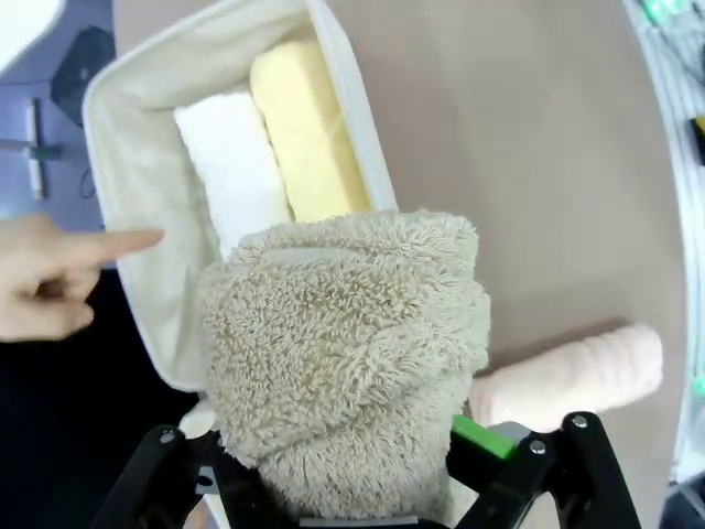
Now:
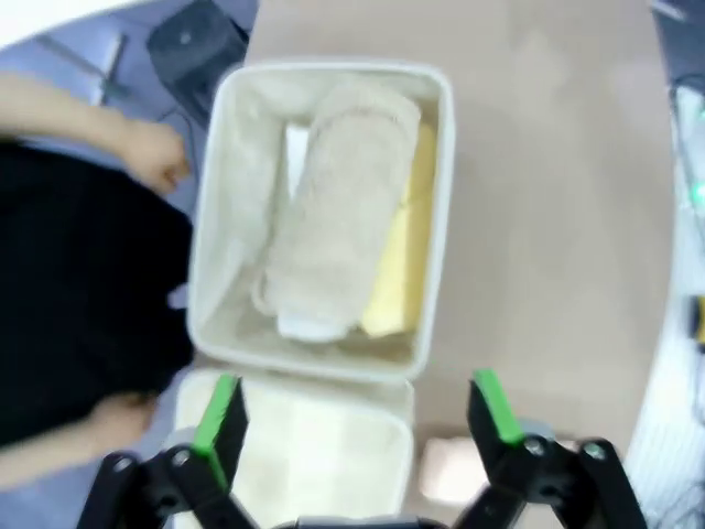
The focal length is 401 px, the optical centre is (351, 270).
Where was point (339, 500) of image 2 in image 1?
hidden
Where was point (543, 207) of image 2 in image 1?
[488, 76]
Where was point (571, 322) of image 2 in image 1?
[570, 192]
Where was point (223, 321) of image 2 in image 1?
[190, 343]
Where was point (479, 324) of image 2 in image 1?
hidden
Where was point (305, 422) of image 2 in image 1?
hidden
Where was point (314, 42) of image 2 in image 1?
[173, 15]
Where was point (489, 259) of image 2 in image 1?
[450, 157]
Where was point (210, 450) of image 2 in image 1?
on the gripper
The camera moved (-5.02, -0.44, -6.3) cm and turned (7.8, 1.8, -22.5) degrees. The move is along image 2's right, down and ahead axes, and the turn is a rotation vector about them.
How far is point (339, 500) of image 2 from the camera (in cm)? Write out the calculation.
Same point in image 1: hidden, so can't triangulate
Depth: about 44.9 cm
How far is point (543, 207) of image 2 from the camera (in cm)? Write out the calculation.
Same point in image 1: (488, 76)
Lens distortion: too large to triangulate
Depth: about 43.0 cm
